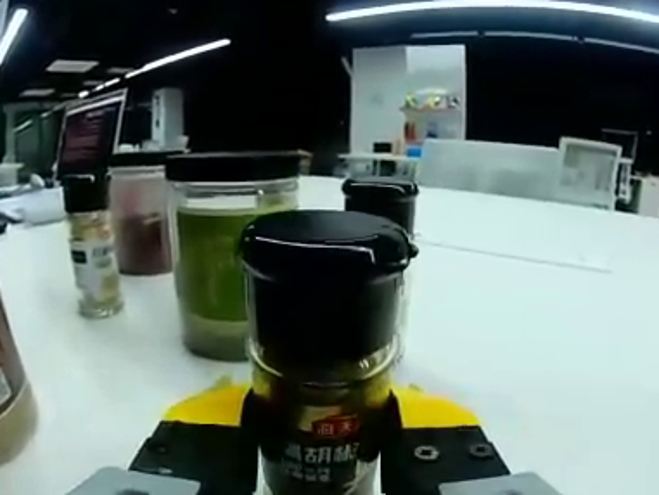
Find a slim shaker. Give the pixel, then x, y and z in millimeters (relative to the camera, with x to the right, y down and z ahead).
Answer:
(90,244), at (-171, 1, 223)

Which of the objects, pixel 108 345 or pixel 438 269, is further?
pixel 438 269

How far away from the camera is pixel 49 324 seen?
0.21m

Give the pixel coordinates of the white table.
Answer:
(623, 372)

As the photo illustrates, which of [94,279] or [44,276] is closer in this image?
[94,279]

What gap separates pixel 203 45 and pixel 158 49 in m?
0.72

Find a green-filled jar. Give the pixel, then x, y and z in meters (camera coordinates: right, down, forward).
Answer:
(215, 251), at (-0.060, 0.003, 0.187)

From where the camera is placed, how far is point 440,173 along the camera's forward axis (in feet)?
3.62

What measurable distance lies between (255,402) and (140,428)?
0.286 ft

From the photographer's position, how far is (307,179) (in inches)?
44.94

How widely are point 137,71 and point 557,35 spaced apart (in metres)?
6.09

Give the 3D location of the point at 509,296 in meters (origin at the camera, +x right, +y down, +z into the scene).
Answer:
(0.161, 0.046, 0.299)

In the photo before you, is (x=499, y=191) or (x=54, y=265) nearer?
(x=54, y=265)

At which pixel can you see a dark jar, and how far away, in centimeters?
(140, 212), 32.7 centimeters

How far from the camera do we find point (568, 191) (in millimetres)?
1909

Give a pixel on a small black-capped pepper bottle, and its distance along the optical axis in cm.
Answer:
[324,372], 8.6 cm

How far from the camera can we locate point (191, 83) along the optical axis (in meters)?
4.75

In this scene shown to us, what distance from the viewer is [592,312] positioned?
10.08 inches

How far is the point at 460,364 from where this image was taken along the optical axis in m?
0.21

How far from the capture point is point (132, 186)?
32.0cm

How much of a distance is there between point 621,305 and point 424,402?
295 millimetres

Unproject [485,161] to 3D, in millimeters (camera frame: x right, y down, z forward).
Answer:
(488, -260, 1046)
